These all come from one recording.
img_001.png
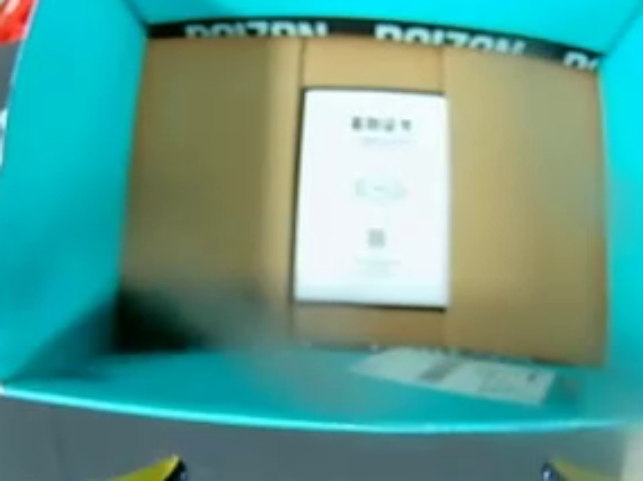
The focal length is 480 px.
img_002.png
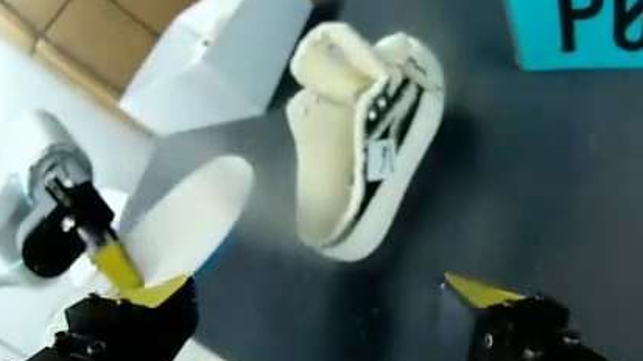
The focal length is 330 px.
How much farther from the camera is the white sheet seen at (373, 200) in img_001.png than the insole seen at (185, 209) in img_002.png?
8.6 centimeters.

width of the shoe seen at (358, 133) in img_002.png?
13.3 centimeters.

